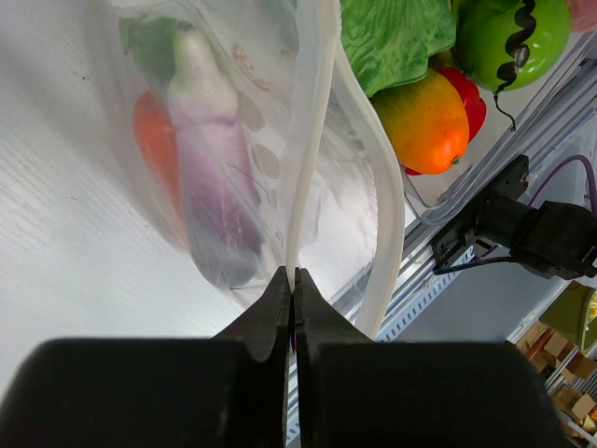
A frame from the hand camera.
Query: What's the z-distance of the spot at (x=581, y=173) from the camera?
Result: 66.8 cm
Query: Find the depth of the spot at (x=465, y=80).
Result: 29.4 cm
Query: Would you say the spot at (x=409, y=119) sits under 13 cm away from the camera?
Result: No
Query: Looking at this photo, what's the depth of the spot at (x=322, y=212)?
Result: 36.3 cm
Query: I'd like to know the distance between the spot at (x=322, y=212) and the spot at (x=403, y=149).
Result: 12.3 cm
